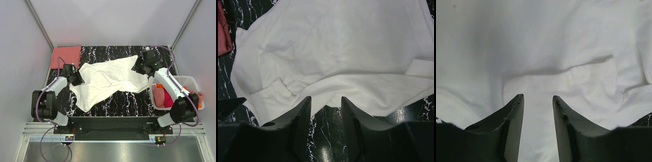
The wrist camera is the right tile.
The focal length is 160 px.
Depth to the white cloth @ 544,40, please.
0.187 meters or so.
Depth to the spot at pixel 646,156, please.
0.031 meters or so.
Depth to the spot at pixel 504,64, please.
0.178 meters or so.
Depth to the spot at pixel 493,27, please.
0.160 meters or so.
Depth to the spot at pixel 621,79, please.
0.268 meters or so.
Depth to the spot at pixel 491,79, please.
0.178 meters or so.
